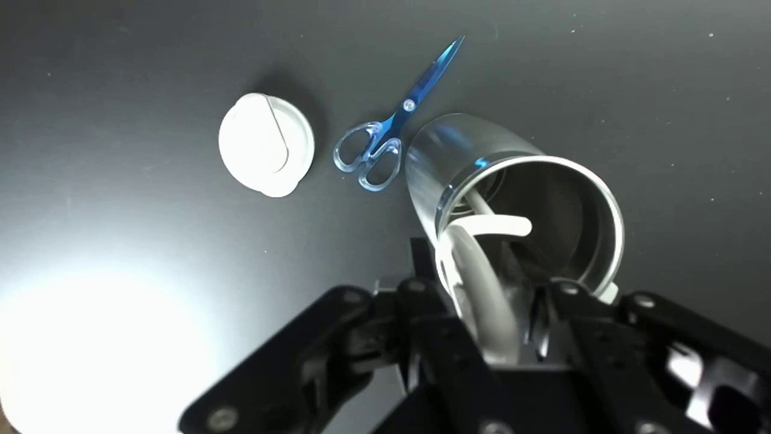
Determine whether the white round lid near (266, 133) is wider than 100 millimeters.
no
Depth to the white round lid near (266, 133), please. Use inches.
The depth is 15.8 inches.
